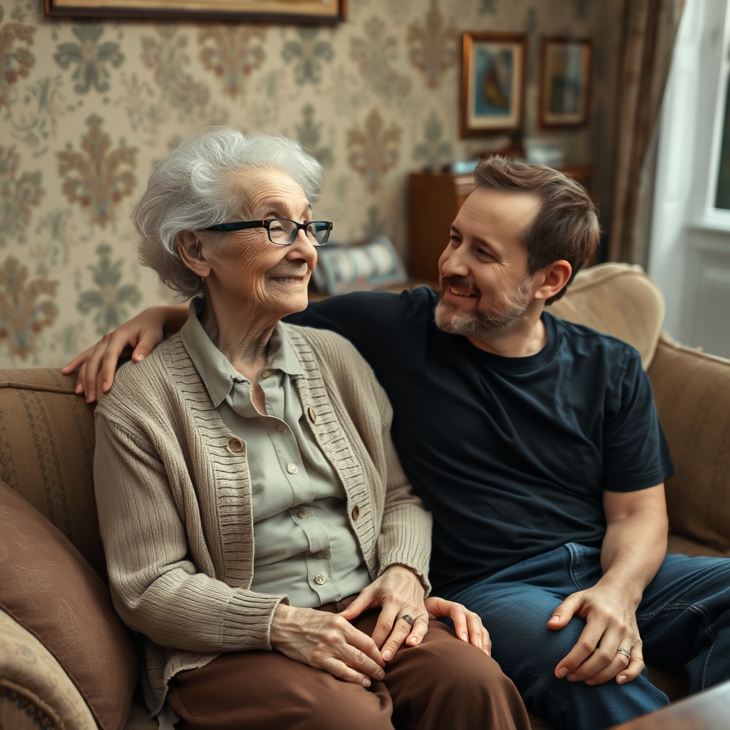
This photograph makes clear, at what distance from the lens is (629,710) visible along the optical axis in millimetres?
1235

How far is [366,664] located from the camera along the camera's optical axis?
46.8 inches

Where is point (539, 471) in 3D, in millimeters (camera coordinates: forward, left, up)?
(1544, -348, -213)

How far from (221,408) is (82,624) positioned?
1.31ft

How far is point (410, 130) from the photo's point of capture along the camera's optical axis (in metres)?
3.88

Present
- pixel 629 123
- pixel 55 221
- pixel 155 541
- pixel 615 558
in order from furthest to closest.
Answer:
1. pixel 629 123
2. pixel 55 221
3. pixel 615 558
4. pixel 155 541

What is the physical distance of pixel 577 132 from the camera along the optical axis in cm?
445

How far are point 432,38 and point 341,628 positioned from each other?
3318 millimetres

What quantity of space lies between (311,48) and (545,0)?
56.4 inches

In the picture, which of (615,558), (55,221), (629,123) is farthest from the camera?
(629,123)

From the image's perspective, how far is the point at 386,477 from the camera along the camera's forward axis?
59.7 inches

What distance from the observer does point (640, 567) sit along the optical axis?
4.70 ft

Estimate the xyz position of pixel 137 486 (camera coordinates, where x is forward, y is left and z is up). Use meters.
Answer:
(1.23, 0.36, -0.19)

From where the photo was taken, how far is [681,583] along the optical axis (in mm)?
1446

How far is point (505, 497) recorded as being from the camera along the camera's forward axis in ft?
4.97

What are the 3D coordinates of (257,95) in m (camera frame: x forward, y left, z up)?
(3.41, 0.47, 1.19)

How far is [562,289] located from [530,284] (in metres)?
0.12

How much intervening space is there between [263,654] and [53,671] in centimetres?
31

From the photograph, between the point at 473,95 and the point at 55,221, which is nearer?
the point at 55,221

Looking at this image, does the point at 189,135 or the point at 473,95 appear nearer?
the point at 189,135

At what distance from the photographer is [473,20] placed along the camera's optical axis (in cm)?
390

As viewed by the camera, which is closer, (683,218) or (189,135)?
(189,135)

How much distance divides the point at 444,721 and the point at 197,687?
0.38 meters
